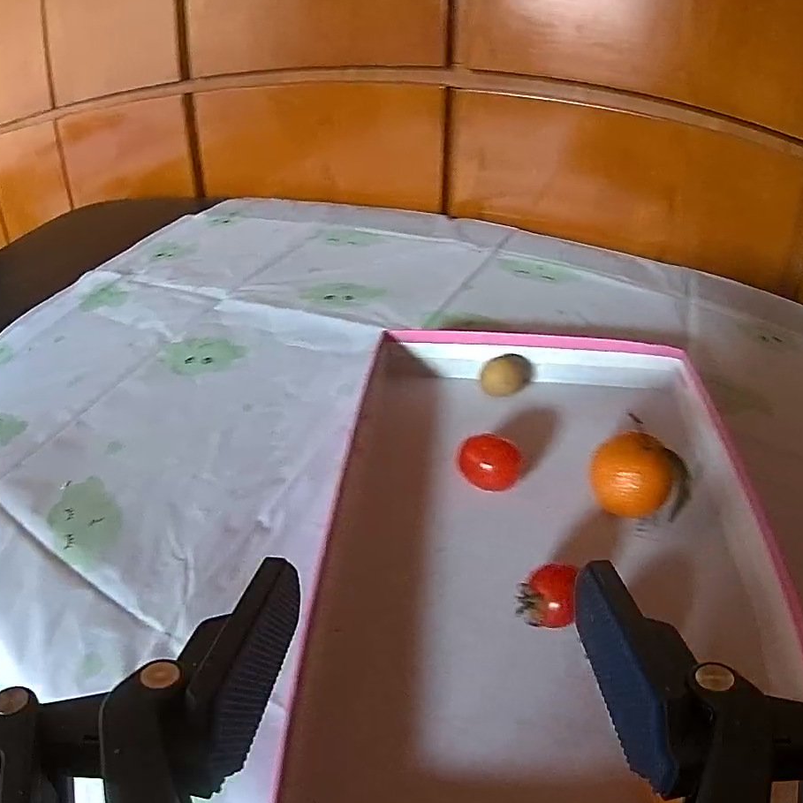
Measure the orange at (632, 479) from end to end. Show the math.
Physical span ≈ 3.9 cm
Endpoints: (632, 431), (632, 517)
Apparent span = 517 - 431 = 86 px
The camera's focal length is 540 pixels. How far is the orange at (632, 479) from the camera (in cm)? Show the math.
Distance = focal length · physical span / apparent span = 540 · 3.9 / 86 = 24.5 cm
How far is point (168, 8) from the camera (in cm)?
49.9
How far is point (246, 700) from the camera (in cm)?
7.9
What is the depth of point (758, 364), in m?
0.362
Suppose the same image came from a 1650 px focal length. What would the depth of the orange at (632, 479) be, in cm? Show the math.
Distance = focal length · physical span / apparent span = 1650 · 3.9 / 86 = 74.8 cm
